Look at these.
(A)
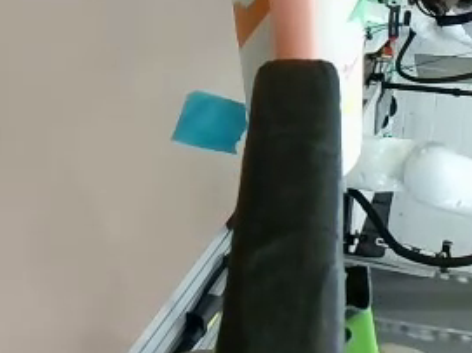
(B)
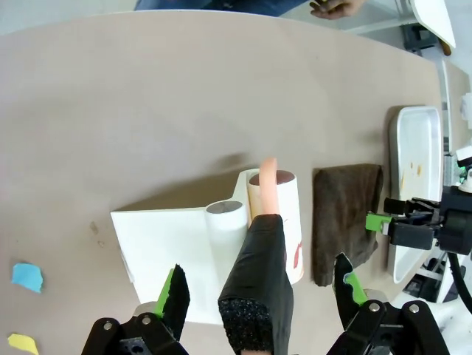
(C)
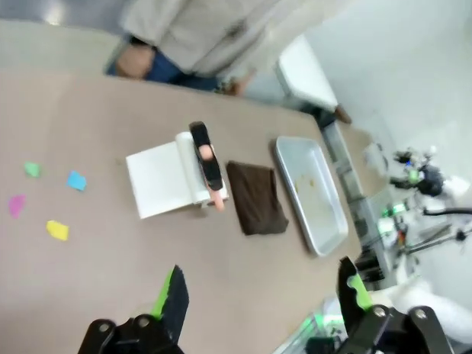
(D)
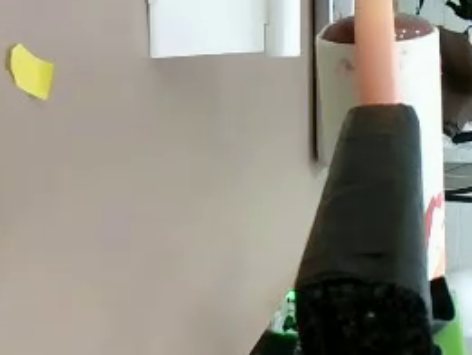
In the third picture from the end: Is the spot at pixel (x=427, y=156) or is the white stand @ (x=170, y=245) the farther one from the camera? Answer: the spot at pixel (x=427, y=156)
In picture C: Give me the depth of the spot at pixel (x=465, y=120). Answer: 263.1 centimeters
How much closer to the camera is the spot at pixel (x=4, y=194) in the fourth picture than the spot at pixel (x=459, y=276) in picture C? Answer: 233.8 centimeters
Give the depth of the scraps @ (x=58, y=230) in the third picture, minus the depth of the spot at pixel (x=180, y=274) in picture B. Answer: 17.9 centimeters
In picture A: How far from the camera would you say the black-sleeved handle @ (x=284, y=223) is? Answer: 10.9 centimeters
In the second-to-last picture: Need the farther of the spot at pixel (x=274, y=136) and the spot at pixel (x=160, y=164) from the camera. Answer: the spot at pixel (x=274, y=136)
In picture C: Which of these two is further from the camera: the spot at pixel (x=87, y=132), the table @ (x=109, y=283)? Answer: the spot at pixel (x=87, y=132)
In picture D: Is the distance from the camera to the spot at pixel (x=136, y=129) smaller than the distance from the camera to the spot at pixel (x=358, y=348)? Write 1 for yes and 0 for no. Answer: 0
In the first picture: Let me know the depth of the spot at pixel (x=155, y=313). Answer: 53.7 centimeters
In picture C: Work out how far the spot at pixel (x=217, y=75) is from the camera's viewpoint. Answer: 71.8 centimeters
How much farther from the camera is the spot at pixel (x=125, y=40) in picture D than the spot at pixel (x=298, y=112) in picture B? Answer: 12.5 centimeters
